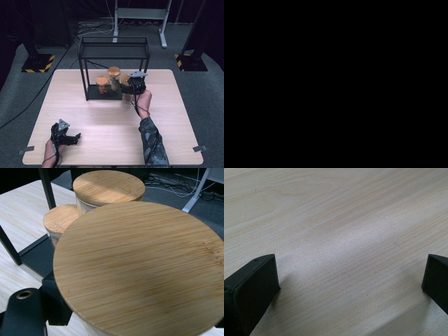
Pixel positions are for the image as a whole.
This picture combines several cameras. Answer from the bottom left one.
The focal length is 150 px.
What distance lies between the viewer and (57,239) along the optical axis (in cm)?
20.8

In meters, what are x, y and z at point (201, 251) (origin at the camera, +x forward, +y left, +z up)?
(0.071, -0.043, 0.000)

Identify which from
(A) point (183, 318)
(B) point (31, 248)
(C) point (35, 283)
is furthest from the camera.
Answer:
(B) point (31, 248)

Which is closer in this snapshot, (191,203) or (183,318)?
(183,318)

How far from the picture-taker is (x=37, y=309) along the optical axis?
64mm

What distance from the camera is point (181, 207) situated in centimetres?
158.1

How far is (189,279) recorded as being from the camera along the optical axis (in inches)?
2.43

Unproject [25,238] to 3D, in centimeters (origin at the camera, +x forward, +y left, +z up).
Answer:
(33.3, 18.2, 2.9)

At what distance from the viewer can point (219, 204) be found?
5.474 feet

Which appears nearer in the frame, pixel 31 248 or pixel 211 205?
pixel 31 248

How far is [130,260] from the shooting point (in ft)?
0.221

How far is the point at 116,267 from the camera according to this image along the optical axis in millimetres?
65

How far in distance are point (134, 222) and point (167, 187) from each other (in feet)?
6.782

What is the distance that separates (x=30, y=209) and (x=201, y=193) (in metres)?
1.967

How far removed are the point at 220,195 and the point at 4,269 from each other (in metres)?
2.253

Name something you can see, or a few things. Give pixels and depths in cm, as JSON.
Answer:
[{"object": "round bamboo lid", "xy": [146, 265], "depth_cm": 6.6}]

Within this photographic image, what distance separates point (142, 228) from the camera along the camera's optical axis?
3.14 inches

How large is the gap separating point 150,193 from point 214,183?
0.758m
